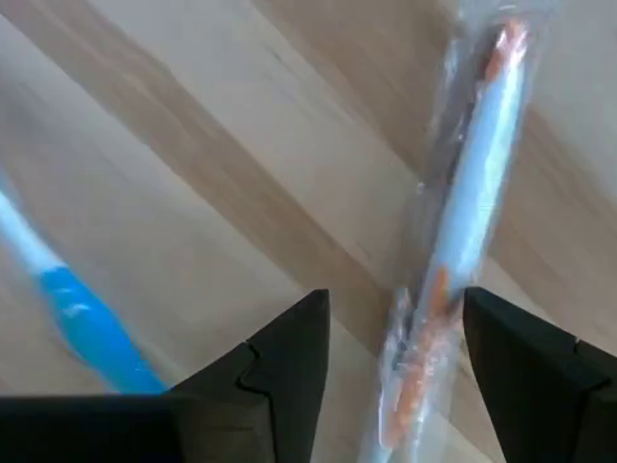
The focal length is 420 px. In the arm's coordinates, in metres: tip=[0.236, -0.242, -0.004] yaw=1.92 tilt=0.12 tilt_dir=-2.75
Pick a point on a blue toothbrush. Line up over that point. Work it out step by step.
Blue toothbrush: at (89, 323)
Where the gripper would land: (401, 288)
Gap right in the picture ≈ -0.090 m
Gap up in the picture ≈ -0.010 m
Picture right, in the arm's axes = (cos(yaw), sin(yaw)) = (cos(1.92), sin(1.92)) = (-0.342, 0.940)
Picture up, in the arm's axes = (-sin(yaw), cos(yaw)) = (-0.940, -0.342)
Move = gap right · picture right + gap up · picture up = -0.090 · (-0.342, 0.940) + (-0.010) · (-0.940, -0.342) = (0.040, -0.081) m
New position = tip + move = (0.236, -0.242) + (0.040, -0.081) = (0.276, -0.323) m
Distance to move = √(0.040² + (-0.081)²) = 0.090 m
Lined up to begin with (within 0.02 m)? 0.090 ≥ 0.02, so no
